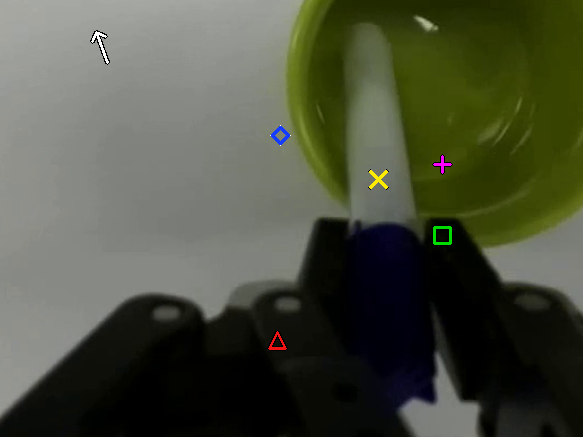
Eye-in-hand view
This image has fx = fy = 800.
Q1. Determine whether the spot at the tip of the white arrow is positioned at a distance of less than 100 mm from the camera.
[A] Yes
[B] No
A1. B

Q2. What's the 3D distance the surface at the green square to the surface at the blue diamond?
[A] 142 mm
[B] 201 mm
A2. A

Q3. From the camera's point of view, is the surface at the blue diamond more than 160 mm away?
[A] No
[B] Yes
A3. B

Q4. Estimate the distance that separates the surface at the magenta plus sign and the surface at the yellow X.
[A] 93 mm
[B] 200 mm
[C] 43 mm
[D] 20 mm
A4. A

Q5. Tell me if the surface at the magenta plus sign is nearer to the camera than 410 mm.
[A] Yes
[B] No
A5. A

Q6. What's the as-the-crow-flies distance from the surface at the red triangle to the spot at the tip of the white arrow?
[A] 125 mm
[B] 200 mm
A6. B

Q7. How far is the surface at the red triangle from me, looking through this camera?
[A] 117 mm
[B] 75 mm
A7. A

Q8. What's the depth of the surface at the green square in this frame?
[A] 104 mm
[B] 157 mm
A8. B

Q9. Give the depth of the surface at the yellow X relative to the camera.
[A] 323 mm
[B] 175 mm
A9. B

